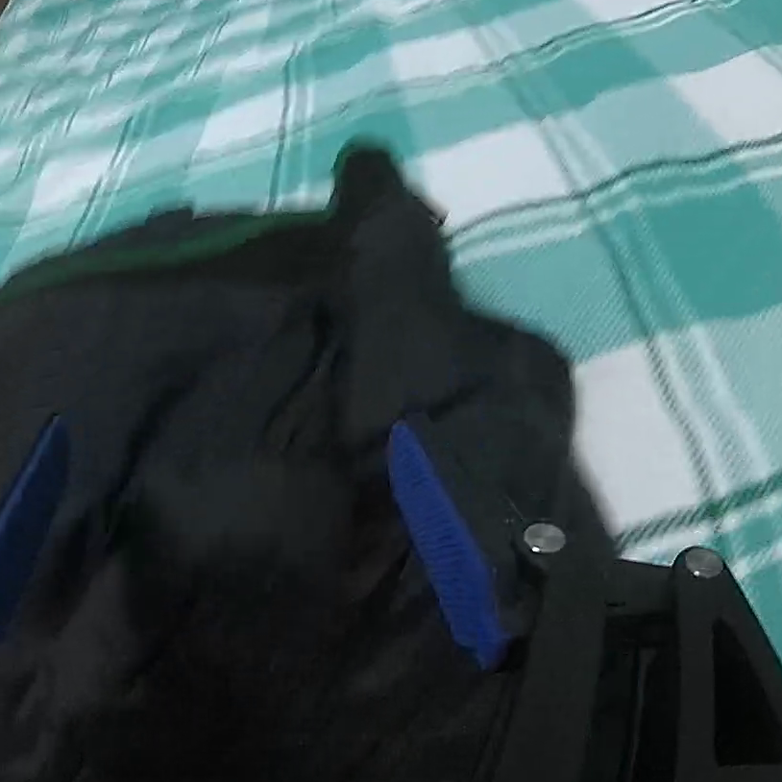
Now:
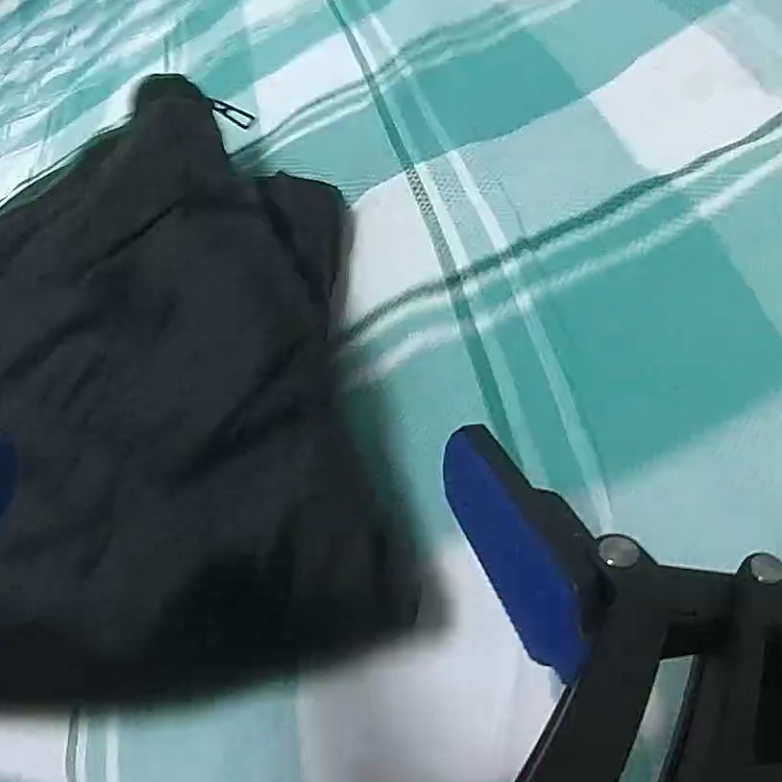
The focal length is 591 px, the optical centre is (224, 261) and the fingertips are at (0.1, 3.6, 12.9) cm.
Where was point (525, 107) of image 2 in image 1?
[771, 292]
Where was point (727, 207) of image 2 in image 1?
out of view
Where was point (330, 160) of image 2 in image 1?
[544, 302]
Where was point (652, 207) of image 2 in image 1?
out of view
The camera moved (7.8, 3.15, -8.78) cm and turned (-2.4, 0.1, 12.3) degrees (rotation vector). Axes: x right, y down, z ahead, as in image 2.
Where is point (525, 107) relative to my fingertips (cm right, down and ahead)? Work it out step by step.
Same point in image 1: (771, 292)
Lens distortion: too large to triangulate
Depth by eye ≈ 25.0 cm
Right of the camera ≈ 14.4 cm
Down from the camera ≈ -7.4 cm
From the fingertips = (right, down, depth) - fingertips = (14.4, -7.4, 25.0) - (0.1, 3.6, 12.9) = (14.3, -11.0, 12.1) cm
Between the fingers? no
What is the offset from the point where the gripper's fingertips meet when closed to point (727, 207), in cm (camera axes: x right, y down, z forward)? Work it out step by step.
Same point in image 1: out of view, so can't triangulate
Depth by eye ≈ 15.7 cm
Right of the camera ≈ 18.5 cm
Down from the camera ≈ -2.0 cm
From the fingertips = (right, down, depth) - fingertips = (18.5, -2.0, 15.7) - (0.1, 3.6, 12.9) = (18.4, -5.6, 2.8) cm
Between the fingers? no
